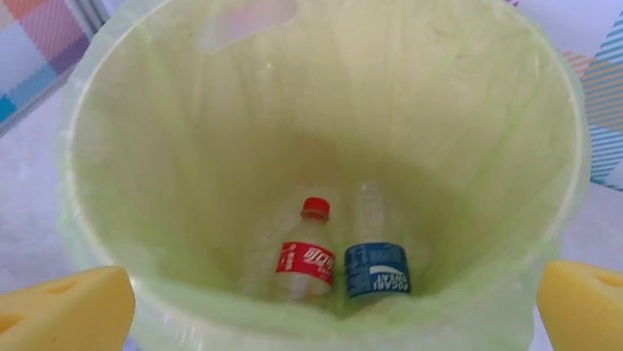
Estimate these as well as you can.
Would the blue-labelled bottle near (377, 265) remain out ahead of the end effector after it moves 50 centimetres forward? No.
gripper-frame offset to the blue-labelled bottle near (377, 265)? Right 4.4 centimetres, down 20.6 centimetres, forward 21.7 centimetres.
